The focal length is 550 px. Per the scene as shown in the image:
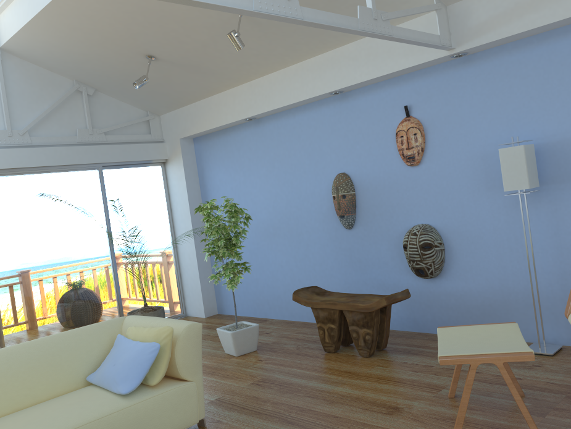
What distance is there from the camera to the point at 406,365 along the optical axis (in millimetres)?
3981

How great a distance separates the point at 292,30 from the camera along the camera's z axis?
460cm

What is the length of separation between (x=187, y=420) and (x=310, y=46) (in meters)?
3.22

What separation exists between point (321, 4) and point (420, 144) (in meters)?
1.37

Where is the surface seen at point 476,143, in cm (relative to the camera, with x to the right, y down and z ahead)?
(146, -55, 422)

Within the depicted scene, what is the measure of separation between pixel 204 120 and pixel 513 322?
413 cm

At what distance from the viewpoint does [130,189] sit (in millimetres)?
6569

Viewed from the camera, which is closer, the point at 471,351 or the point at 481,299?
the point at 471,351

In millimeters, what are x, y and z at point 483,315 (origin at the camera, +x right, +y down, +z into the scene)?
(1561, 795, 4352)

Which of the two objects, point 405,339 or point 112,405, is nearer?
point 112,405

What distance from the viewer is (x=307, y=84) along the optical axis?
508 centimetres

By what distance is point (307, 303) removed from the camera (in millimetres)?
4609

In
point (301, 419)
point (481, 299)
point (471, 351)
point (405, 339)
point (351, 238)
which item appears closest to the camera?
point (471, 351)

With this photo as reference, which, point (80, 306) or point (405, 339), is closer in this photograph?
point (405, 339)

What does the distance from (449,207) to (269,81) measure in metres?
2.18

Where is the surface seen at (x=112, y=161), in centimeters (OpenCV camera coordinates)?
(-200, -61, 629)

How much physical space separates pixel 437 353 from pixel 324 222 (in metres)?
1.75

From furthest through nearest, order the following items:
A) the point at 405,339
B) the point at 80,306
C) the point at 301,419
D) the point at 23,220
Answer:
the point at 80,306 → the point at 23,220 → the point at 405,339 → the point at 301,419

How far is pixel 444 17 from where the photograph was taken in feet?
13.1

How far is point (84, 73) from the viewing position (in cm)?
592

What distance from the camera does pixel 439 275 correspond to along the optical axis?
4.58m

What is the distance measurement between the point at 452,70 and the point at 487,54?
0.30 m

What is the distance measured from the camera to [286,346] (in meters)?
4.92
